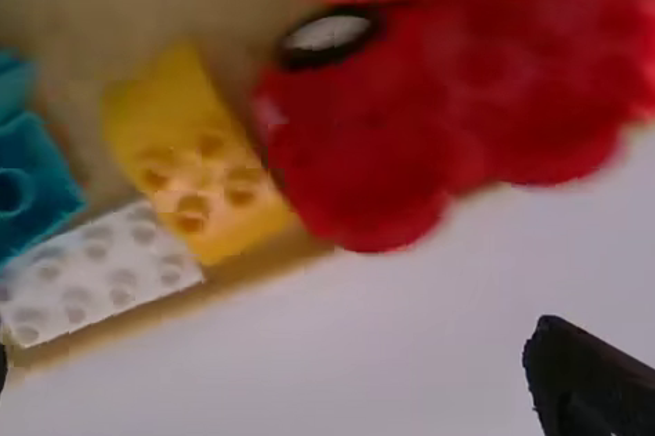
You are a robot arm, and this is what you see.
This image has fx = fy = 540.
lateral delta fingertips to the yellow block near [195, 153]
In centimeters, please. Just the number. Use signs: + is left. 1.7
